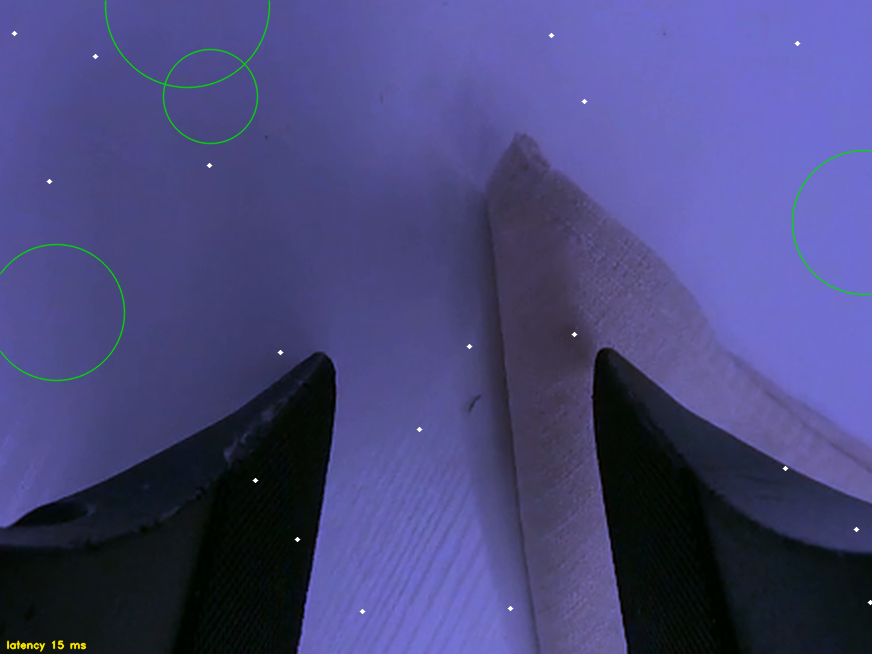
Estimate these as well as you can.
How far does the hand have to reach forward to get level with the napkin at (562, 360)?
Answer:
0.7 in
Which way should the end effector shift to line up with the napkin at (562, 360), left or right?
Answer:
right
